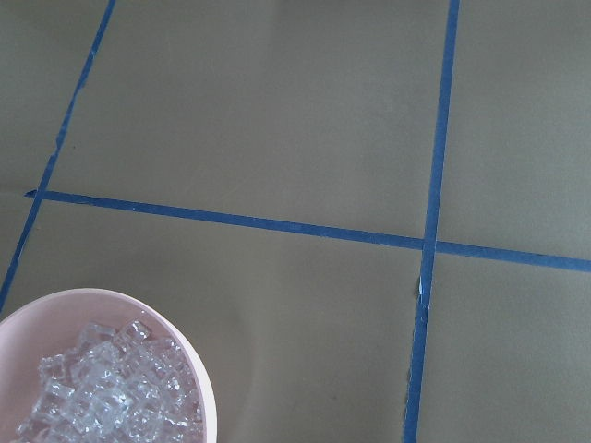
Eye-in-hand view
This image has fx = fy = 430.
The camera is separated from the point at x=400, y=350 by 35.4 centimeters.
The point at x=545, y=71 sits 40.6 centimeters from the camera.
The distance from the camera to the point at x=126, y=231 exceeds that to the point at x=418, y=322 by 7.0 centimeters.
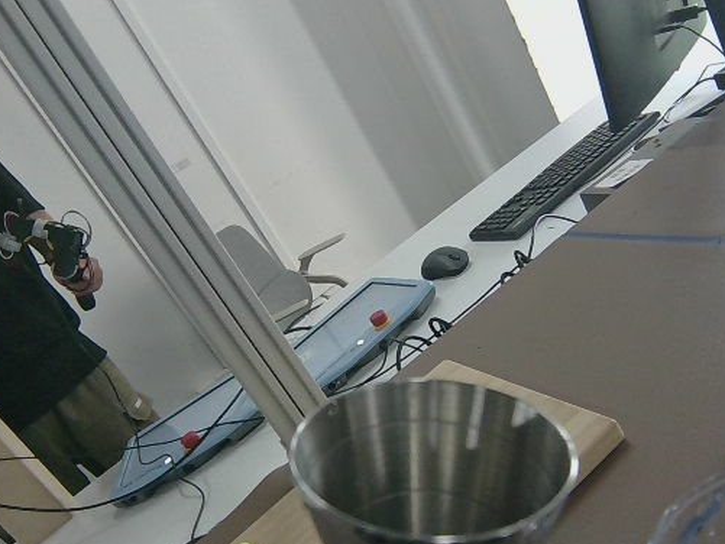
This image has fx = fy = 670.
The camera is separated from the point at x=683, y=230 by 69.2 centimeters.
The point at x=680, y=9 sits 111.2 centimeters from the camera.
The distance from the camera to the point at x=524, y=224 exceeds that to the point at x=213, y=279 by 55.4 centimeters.
